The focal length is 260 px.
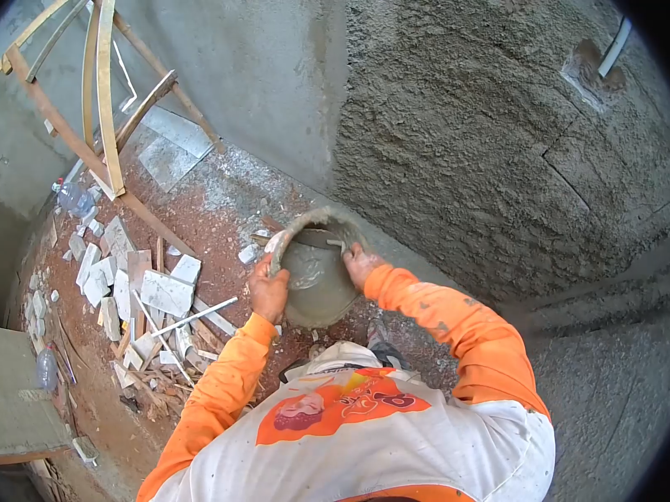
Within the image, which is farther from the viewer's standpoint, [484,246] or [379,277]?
[484,246]

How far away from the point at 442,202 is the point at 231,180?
1.387 m

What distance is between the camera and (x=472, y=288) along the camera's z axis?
1269mm

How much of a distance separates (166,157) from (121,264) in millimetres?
963

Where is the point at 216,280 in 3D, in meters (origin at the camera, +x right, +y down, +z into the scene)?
(-0.706, 0.175, 1.416)

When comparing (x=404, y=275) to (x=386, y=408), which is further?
(x=404, y=275)

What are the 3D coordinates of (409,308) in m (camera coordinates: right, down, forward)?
(0.124, 0.095, 0.407)

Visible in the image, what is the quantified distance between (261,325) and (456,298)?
0.307 m

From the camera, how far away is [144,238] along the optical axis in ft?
4.965

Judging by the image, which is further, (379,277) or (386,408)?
(379,277)

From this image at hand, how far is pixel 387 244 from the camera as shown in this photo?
4.752 feet

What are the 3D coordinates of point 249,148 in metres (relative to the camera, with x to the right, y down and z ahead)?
(-0.598, -0.740, 1.671)

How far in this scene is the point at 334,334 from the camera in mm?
1314

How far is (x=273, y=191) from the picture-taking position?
1.612 metres

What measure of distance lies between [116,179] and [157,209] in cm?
88.9

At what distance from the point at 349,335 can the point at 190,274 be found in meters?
0.956

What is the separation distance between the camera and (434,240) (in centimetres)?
118.9

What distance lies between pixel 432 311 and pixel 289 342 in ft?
3.431

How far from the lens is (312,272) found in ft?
2.199

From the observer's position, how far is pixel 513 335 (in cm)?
28.6

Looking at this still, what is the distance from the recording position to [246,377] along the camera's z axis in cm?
36.0

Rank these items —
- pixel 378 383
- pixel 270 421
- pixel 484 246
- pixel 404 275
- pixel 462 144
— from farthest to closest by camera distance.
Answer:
pixel 484 246
pixel 462 144
pixel 404 275
pixel 378 383
pixel 270 421

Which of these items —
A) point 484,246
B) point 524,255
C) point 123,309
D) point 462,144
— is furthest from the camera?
point 123,309
